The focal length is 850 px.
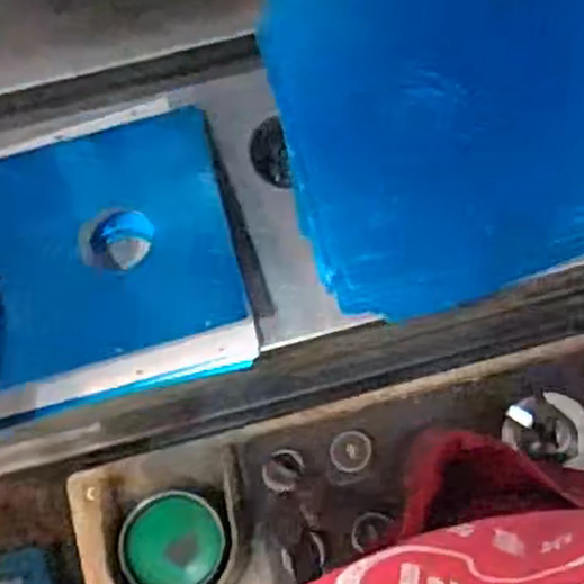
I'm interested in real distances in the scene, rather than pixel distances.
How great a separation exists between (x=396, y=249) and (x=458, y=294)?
0.044m

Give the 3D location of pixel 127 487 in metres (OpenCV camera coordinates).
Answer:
(-0.114, 0.141, 0.631)

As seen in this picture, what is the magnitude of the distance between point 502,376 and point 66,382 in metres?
0.299

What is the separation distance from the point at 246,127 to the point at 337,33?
91 mm

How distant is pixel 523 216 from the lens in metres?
0.477

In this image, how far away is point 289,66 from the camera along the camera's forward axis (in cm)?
45.9

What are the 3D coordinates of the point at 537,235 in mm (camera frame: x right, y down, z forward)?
(141, -32, 479)

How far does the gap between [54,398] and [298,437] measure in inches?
7.16

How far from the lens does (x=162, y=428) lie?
76.1 centimetres

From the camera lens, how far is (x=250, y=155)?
52.3 cm

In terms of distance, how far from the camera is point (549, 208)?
475 millimetres

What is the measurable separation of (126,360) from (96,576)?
195 mm

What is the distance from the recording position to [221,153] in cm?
52.1

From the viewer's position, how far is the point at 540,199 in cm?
47.5

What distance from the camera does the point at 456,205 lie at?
0.475 meters

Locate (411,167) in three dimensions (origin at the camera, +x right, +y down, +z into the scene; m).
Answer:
(0.067, -0.068, 0.471)

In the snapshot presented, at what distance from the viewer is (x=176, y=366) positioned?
0.501 meters

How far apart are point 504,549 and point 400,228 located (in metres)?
0.195
